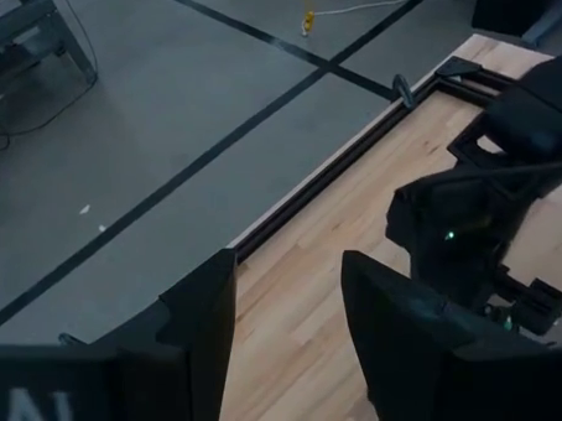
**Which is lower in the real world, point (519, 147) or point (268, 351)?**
Point (268, 351).

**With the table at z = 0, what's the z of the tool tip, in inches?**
17.1 inches.

